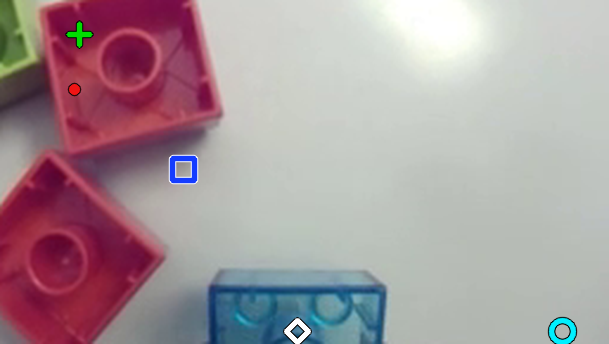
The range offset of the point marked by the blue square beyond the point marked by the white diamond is 28 mm.
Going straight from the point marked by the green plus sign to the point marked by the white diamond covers 74 mm.
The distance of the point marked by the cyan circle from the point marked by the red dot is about 145 mm.
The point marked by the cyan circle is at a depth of 142 mm.
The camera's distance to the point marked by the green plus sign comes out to 103 mm.
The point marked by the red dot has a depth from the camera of 102 mm.
